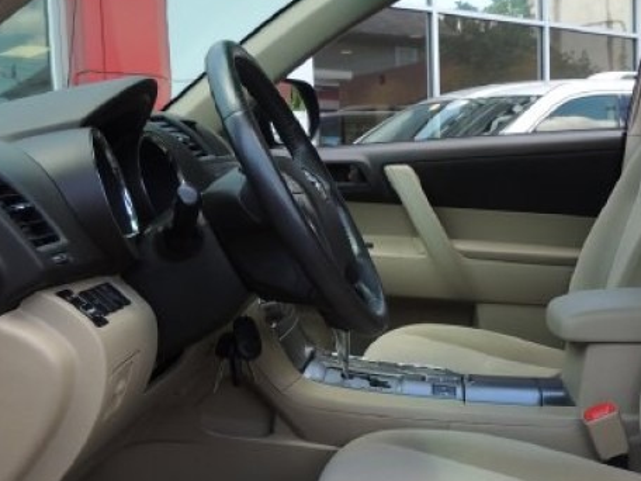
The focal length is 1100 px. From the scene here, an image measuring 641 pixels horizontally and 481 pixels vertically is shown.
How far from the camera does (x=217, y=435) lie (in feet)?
6.10

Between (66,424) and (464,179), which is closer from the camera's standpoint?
(66,424)

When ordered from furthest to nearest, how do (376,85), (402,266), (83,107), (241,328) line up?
(376,85)
(402,266)
(241,328)
(83,107)

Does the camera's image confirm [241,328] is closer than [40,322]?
No

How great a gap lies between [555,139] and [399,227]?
1.78 feet

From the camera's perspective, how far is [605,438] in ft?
6.17

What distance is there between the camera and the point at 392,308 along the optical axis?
3.27 metres

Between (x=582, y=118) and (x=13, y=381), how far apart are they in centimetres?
267

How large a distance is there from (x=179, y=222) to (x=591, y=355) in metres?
0.85

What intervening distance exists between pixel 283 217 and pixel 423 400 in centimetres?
75

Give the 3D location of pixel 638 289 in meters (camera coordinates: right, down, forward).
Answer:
(0.63, 0.09, 2.12)

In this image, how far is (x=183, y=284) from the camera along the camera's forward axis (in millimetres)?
1664

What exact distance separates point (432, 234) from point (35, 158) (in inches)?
77.1

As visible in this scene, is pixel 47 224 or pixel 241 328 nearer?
pixel 47 224

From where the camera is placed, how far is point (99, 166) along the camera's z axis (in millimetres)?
1470

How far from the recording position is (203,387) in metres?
1.90

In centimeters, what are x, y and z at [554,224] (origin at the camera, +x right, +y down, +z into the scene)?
(70, -5, 327)

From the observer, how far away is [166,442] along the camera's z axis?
1844 mm

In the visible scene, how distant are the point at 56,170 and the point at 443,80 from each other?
4.48m

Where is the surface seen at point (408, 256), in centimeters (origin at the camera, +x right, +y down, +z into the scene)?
(26, 5, 324)

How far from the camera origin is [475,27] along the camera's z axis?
5158 millimetres

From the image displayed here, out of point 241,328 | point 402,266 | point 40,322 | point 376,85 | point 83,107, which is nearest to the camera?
point 40,322

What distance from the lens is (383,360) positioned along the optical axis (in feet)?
7.56
